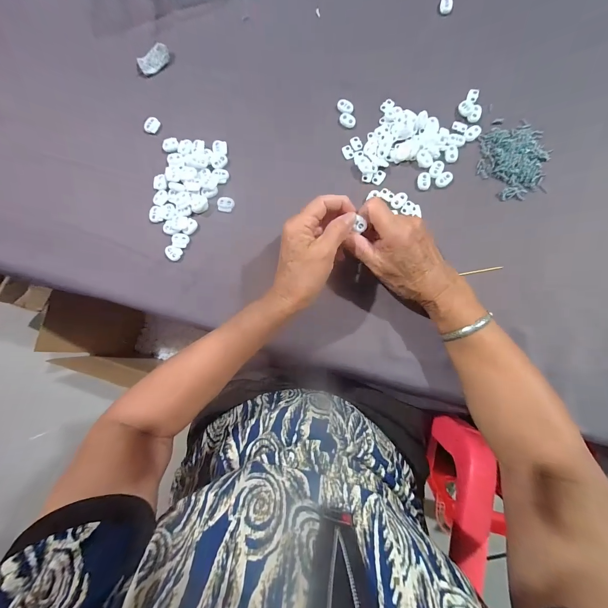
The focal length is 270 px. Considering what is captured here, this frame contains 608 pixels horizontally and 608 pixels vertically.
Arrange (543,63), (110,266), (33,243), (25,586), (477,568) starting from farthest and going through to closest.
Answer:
(110,266) → (33,243) → (543,63) → (477,568) → (25,586)

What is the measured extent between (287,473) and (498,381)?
0.226 metres

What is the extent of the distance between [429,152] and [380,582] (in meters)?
0.427

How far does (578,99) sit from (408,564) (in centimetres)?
65.8

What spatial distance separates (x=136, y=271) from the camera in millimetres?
1037

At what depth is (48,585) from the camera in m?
0.153

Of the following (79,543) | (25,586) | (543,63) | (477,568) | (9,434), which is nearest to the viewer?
(25,586)

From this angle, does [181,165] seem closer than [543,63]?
Yes

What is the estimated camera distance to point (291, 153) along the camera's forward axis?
19.11 inches

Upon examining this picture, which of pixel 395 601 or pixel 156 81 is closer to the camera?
pixel 395 601

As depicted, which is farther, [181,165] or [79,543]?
[181,165]

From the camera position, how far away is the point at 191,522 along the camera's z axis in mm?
209

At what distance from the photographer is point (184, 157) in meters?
0.373

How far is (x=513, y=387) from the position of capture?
265 millimetres

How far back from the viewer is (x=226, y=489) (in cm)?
23.2

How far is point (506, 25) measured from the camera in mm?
461

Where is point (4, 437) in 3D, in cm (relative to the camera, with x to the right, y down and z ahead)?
(-115.8, 51.6, 106.0)

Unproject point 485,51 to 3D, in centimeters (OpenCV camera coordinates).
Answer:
(32.7, -45.6, 49.4)

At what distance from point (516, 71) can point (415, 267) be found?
490 mm

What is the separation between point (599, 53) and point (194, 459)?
2.645 ft

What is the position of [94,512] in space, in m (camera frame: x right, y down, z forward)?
(-0.145, 0.145, 0.190)

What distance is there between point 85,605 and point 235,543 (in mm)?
81

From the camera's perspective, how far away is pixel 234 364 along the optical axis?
29.7 cm
